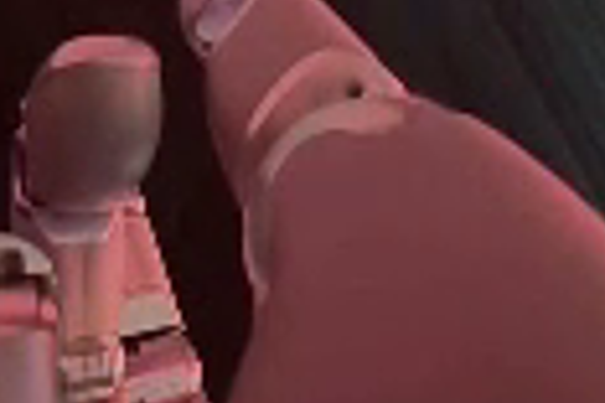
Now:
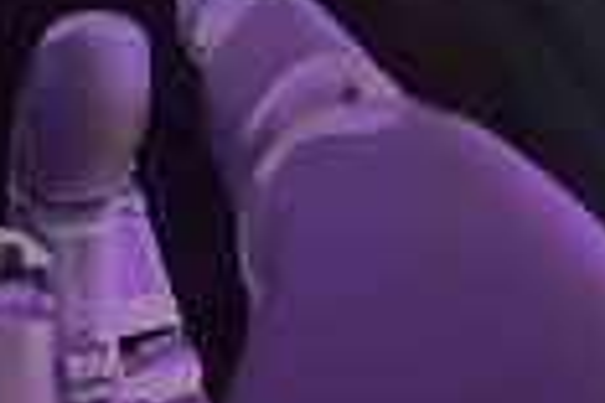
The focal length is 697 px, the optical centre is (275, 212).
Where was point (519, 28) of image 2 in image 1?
[485, 24]
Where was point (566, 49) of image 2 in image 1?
[530, 51]
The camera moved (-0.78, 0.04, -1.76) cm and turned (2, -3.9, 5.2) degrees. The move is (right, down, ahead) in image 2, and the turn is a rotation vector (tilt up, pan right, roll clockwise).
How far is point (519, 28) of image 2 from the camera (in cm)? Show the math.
In image 1: (485, 24)
Lens distortion: too large to triangulate
Depth by eye ~ 151.9 cm
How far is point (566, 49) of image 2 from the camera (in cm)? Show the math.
In image 1: (530, 51)
Lens distortion: too large to triangulate
Depth by eye ~ 163.4 cm
